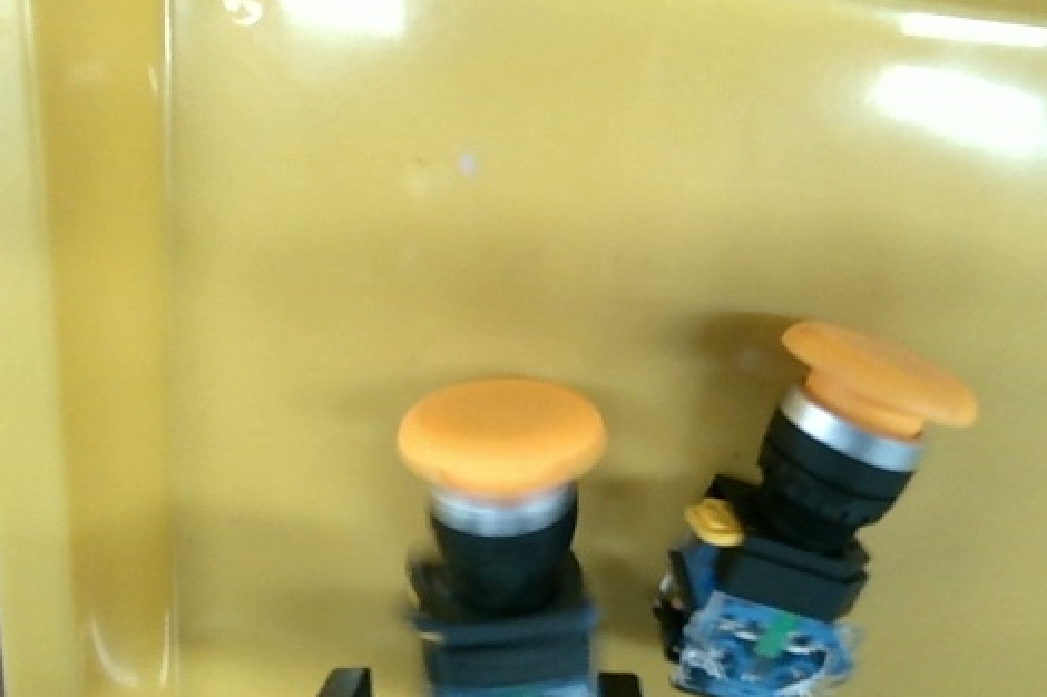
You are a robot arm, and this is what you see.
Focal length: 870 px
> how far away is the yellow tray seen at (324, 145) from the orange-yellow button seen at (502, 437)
That's roughly 2.7 inches.
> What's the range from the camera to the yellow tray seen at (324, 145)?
6.7 inches from the camera.
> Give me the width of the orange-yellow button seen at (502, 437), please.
1.6 inches wide.
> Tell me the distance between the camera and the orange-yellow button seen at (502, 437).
That's 6.7 inches.
